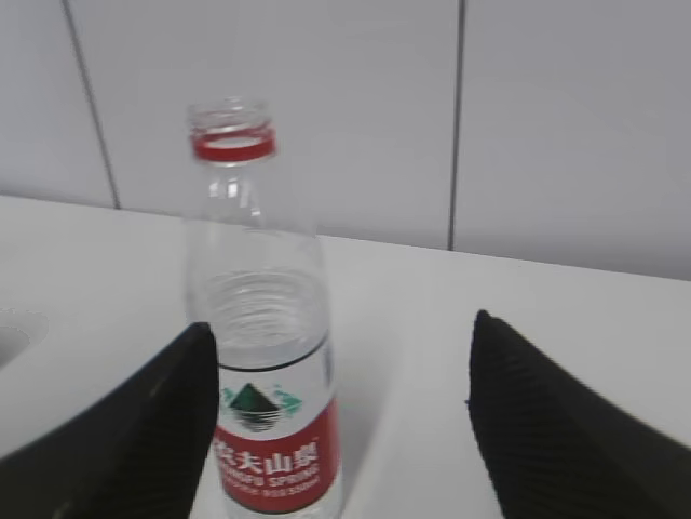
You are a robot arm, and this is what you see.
Compute the depth of the point at [59, 283] in camera coordinates. [inches] Round it.
20 inches.

I need to know: is the bottle over 5 inches from the camera? Write "missing" for anything that's not in the picture.
yes

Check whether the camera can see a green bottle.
no

The point at [645, 240] is how far from the camera? [inches] Round it.
Roughly 20 inches from the viewpoint.

